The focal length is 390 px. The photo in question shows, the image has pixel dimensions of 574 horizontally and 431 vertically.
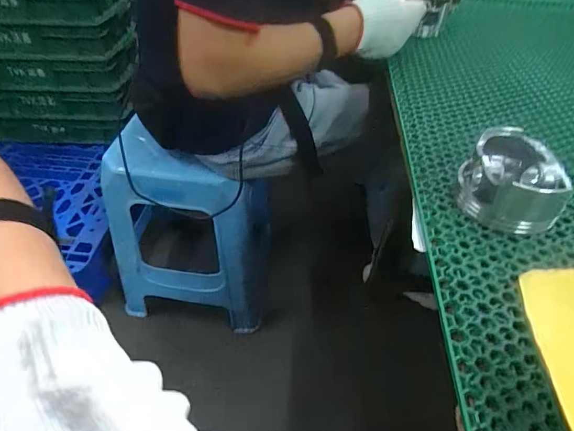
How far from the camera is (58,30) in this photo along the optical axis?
102.0cm

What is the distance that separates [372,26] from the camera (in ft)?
1.92

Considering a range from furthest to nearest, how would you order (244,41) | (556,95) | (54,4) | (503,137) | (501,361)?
(54,4) → (556,95) → (244,41) → (503,137) → (501,361)

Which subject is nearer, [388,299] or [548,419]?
[548,419]

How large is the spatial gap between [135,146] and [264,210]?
33.0cm

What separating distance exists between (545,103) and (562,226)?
0.49 metres

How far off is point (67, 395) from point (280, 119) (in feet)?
1.72

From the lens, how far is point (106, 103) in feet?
3.80

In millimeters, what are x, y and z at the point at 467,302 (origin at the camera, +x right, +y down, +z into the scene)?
(128, 61, 283)

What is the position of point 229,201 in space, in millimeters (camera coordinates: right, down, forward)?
(-105, -26, 715)

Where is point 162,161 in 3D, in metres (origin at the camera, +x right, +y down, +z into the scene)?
(-0.238, -0.104, 0.745)

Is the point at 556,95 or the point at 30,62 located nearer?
the point at 556,95

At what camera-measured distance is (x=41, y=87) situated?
1096mm

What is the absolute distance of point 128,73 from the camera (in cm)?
111.3

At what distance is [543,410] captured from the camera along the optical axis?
231mm

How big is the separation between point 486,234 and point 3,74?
124.7 centimetres

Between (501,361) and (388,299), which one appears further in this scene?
(388,299)

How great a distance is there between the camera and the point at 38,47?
1.04m

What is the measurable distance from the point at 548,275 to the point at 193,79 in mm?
431

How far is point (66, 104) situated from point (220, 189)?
0.74 meters

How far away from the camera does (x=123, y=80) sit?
113.4 cm

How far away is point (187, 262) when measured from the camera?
1090mm

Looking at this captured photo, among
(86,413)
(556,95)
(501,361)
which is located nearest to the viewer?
(86,413)
